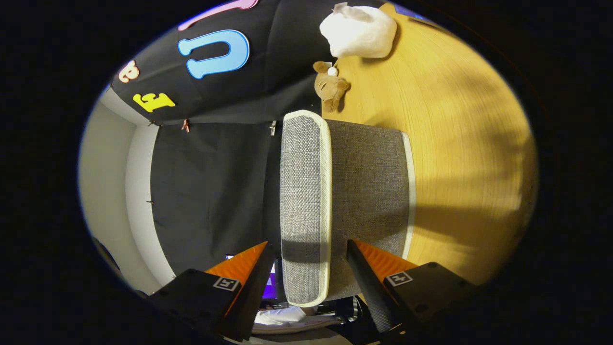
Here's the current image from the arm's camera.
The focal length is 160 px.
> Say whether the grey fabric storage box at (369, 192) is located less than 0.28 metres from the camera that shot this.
yes
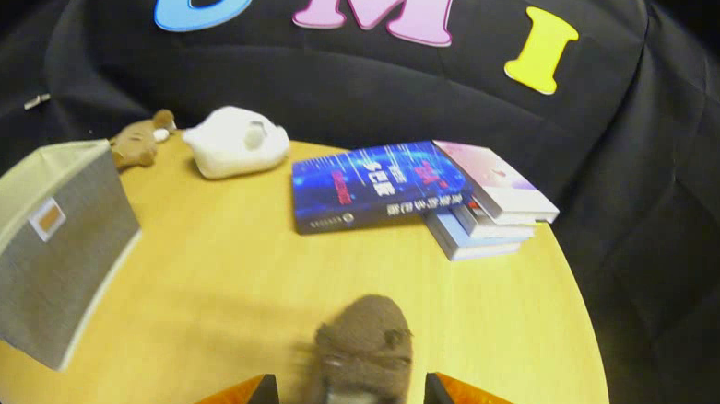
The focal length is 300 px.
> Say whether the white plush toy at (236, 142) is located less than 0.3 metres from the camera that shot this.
no
